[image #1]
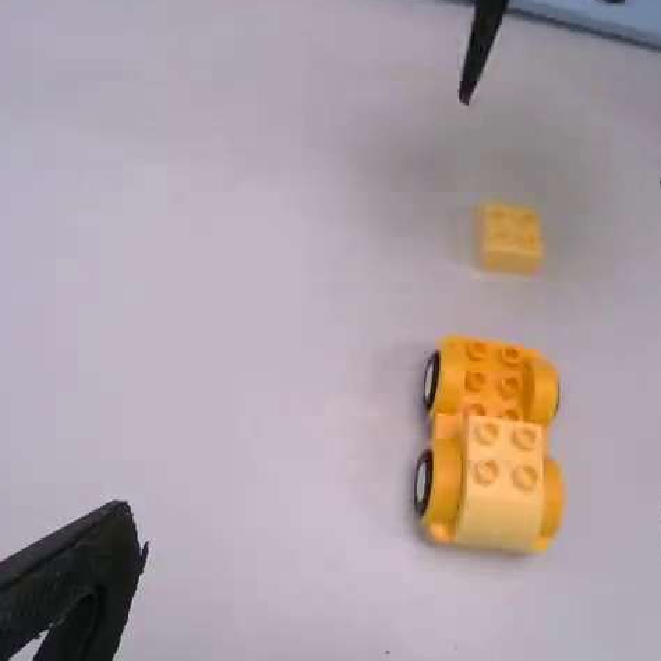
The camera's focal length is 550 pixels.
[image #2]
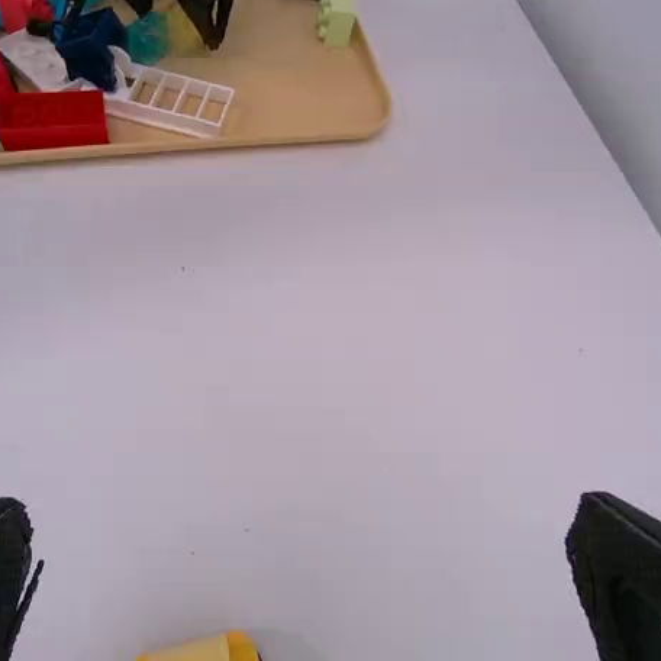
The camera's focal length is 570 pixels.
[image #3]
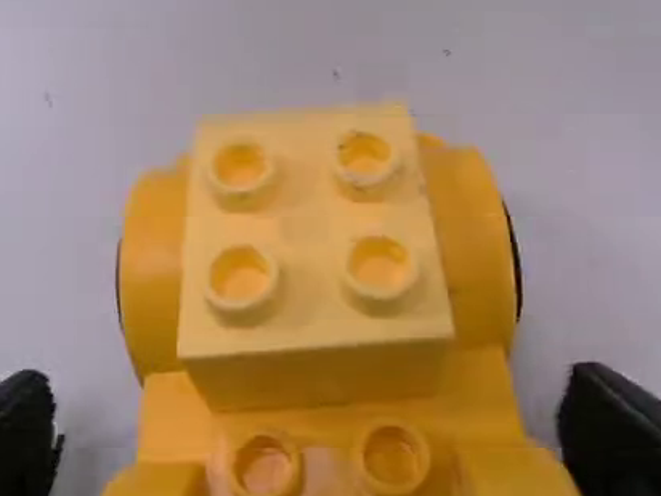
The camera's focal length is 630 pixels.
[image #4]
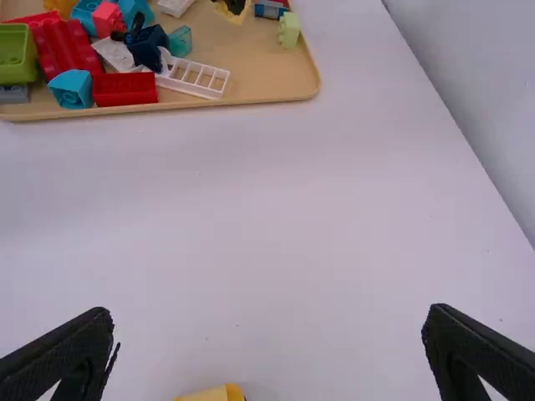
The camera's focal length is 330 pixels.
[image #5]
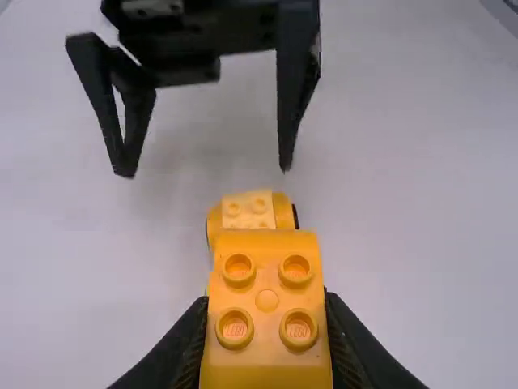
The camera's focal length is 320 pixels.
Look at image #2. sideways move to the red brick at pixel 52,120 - left 16 centimetres
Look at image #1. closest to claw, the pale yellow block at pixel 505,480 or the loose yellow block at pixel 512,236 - the pale yellow block
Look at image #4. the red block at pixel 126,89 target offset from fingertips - left 15 centimetres, up 3 centimetres, forward 30 centimetres
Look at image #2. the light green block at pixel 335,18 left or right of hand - right
